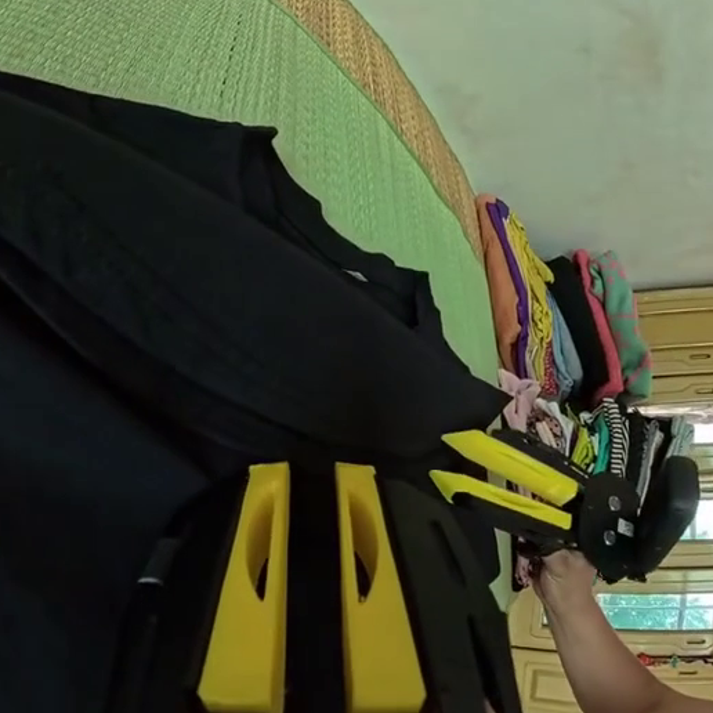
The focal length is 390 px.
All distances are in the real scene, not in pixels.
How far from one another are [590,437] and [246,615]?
81.9 centimetres

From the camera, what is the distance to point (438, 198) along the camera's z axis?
61.6cm

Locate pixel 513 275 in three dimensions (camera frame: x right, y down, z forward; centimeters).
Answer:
(34.0, -19.0, 84.0)

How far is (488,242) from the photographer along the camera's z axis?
34.90 inches

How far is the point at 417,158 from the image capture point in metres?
0.558

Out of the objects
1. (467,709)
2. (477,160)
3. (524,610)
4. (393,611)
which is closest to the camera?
(467,709)

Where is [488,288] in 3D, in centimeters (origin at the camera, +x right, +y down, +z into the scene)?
(28.8, -16.0, 85.8)

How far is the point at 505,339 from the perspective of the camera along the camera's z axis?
0.800 m

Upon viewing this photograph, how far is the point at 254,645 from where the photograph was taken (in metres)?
0.056

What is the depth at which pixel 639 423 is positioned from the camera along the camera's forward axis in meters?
1.043

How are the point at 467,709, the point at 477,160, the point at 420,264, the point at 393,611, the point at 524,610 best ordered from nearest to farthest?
the point at 467,709 → the point at 393,611 → the point at 420,264 → the point at 477,160 → the point at 524,610

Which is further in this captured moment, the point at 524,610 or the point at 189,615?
the point at 524,610

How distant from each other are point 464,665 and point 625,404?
1.363m

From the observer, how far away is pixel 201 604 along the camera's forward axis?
63 millimetres

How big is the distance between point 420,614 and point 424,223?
1.658 ft

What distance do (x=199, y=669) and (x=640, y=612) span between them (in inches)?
72.59

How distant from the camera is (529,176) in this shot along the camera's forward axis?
0.930m

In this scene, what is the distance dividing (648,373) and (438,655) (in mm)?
1299

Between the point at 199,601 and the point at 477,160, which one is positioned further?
the point at 477,160

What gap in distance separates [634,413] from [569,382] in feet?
0.804

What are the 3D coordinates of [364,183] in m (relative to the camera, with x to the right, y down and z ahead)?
(0.010, -0.164, 0.361)

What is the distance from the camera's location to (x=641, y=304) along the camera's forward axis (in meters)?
1.436

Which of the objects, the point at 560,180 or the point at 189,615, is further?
the point at 560,180
